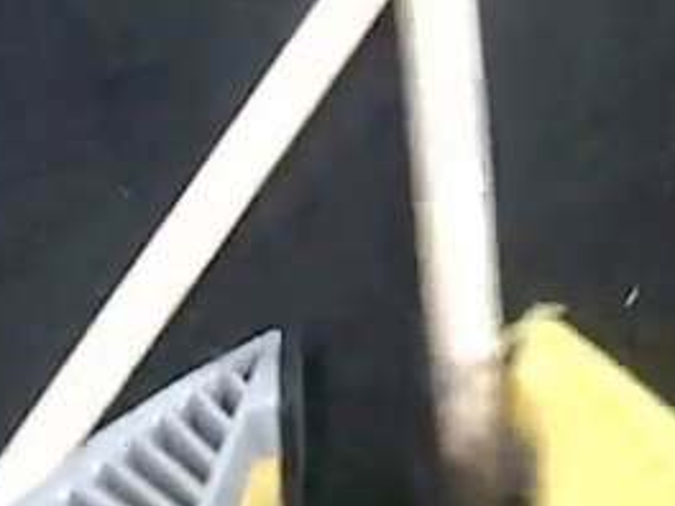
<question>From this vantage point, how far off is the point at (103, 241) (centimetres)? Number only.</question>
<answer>14.2</answer>
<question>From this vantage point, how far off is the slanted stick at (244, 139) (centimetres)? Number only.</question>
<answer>14.2</answer>
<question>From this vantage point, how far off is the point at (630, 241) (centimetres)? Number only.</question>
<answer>13.6</answer>
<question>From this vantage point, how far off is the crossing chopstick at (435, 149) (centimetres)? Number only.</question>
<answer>13.7</answer>
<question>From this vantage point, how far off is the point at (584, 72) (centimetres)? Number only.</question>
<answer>13.3</answer>
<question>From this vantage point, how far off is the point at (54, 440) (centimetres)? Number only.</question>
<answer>14.5</answer>
